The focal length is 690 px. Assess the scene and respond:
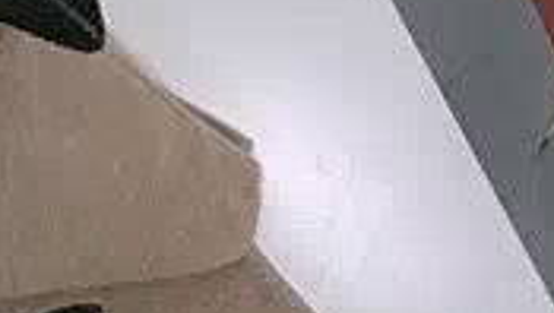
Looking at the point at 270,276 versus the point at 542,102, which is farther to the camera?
the point at 542,102

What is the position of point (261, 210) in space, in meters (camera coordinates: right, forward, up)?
(-0.009, 0.442, -0.035)

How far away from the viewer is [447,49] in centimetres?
189.2

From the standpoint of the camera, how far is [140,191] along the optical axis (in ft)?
1.19

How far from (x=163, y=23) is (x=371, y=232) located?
209 millimetres

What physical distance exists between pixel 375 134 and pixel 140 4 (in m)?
0.20

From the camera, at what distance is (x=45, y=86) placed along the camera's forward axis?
0.34 meters

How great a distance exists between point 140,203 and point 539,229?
1.96 metres

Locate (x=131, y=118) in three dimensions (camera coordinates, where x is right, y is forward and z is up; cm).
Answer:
(-7.4, 36.7, 1.9)

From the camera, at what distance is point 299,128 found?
0.47 meters

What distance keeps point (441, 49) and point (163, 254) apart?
5.349 ft

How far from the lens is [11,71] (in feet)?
1.08

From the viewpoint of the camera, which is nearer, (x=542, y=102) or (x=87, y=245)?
(x=87, y=245)

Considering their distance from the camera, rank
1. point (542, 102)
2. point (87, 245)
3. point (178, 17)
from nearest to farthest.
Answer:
1. point (87, 245)
2. point (178, 17)
3. point (542, 102)

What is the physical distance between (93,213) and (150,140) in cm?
5.2

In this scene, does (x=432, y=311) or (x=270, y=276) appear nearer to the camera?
(x=270, y=276)

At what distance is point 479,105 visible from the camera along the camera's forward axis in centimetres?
195.5

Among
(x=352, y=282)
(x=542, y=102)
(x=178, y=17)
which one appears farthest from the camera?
(x=542, y=102)

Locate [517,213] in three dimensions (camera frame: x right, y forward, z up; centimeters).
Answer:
(73.5, 202.5, -17.4)

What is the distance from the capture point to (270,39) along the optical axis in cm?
46.2

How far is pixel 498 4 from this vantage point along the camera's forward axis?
2.07 meters

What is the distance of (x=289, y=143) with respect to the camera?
0.46 metres

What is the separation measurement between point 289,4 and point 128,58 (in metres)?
0.14
